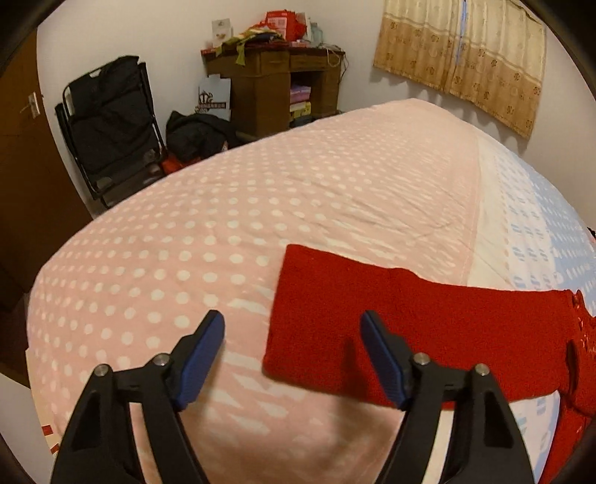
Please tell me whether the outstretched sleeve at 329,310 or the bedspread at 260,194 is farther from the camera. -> The bedspread
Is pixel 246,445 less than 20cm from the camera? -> Yes
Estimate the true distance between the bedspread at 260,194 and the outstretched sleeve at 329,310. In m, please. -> 0.140m
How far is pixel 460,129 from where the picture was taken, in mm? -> 581mm
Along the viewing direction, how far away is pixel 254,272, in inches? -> 6.4in
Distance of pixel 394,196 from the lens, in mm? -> 242mm
